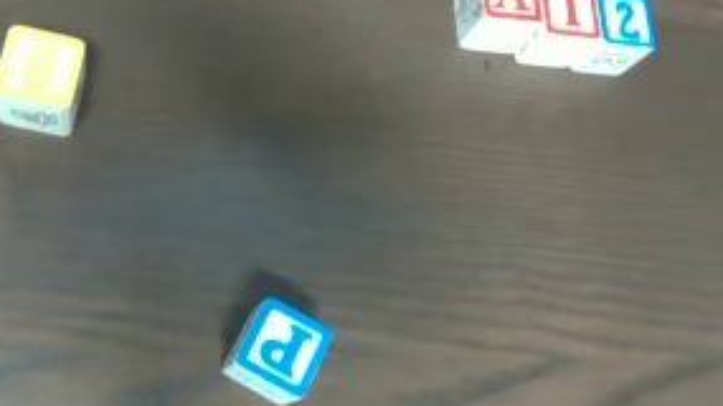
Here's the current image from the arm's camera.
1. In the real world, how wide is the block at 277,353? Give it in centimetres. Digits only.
3.2
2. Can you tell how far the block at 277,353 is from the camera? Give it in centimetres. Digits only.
30.8
